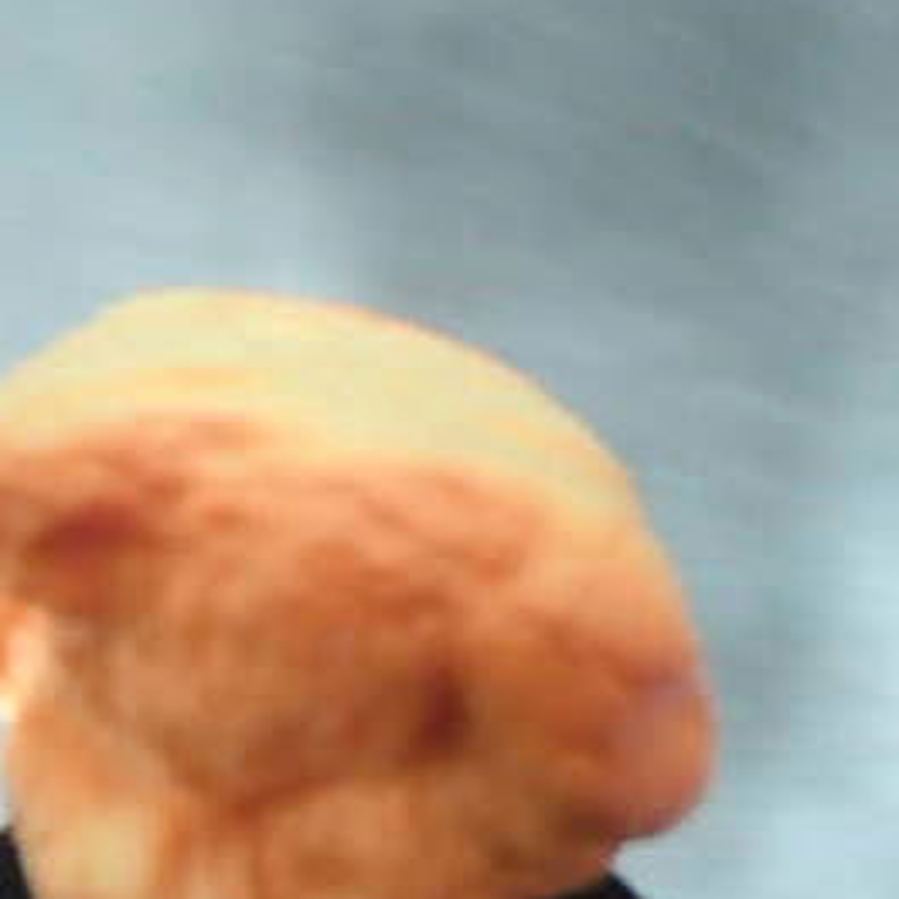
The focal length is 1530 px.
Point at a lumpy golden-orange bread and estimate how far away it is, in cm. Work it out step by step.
Pixel: (308, 607)
Edges: (29, 877), (665, 559)
Apparent size = √((665 − 29)² + (877 − 559)²) = 711 px
Real size ≈ 3.9 cm
Distance = focal length × real size ÷ apparent size = 1530 × 3.9 ÷ 711 = 8.4 cm
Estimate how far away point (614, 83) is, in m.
0.159
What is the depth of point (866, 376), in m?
0.160
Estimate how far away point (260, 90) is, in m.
0.169
